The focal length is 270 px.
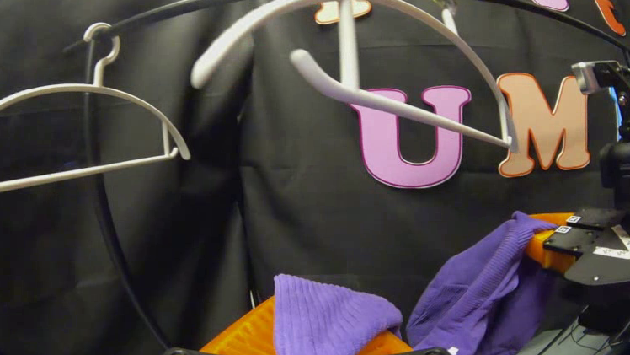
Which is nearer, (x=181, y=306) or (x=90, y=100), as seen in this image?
(x=90, y=100)

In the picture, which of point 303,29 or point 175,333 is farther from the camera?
point 303,29

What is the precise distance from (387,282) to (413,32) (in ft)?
2.57

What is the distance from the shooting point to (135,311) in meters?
0.42

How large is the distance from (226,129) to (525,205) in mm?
852

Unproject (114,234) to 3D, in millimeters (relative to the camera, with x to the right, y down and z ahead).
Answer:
(-214, 74, 226)

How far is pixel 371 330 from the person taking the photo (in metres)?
0.09

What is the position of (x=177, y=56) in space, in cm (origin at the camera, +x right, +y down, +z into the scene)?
(-32.3, -32.0, 51.3)

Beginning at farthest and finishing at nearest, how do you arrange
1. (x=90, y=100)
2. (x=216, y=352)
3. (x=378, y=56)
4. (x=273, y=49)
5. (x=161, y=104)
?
(x=273, y=49) → (x=378, y=56) → (x=161, y=104) → (x=90, y=100) → (x=216, y=352)

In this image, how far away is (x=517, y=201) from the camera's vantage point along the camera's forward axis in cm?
56.8

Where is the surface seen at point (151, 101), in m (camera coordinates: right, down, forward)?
(-0.339, -0.174, 0.463)

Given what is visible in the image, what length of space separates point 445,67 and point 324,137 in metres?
0.39

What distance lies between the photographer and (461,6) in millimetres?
502

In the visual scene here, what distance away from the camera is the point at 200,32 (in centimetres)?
56.9

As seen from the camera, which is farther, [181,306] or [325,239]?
[325,239]

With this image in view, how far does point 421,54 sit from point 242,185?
657 mm

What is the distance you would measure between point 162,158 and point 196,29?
478mm

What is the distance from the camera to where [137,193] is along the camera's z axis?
0.45m

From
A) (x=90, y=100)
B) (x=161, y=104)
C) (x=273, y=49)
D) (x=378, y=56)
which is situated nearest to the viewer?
(x=90, y=100)

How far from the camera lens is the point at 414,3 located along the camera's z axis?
0.55m

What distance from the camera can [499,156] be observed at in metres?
0.57

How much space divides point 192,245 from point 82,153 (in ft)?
1.17

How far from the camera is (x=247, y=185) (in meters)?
0.80
